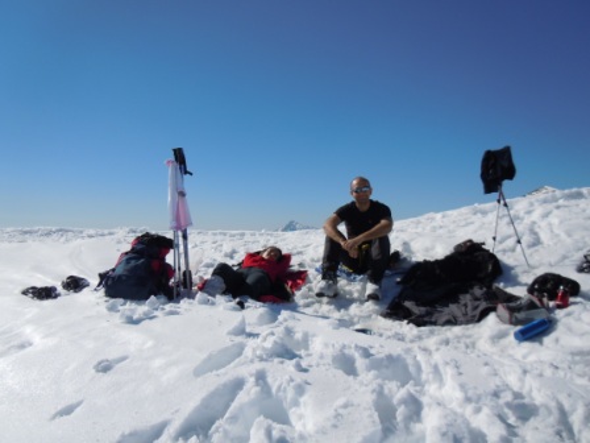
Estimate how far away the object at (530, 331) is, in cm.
300.0
